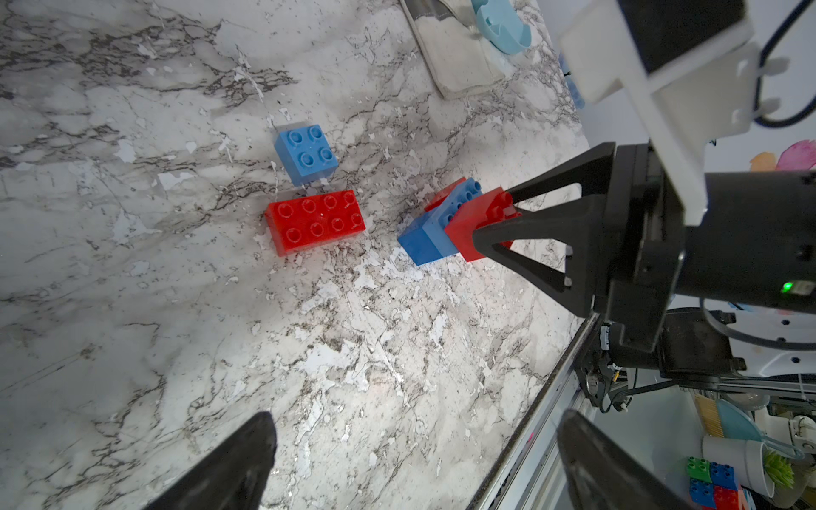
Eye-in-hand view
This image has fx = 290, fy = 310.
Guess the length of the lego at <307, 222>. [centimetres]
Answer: Approx. 6.3 centimetres
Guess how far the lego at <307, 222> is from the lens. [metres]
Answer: Approx. 0.198 metres
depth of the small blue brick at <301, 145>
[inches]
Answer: Approx. 8.1 inches
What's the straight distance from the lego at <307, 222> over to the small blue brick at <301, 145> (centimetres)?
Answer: Approx. 5.3 centimetres
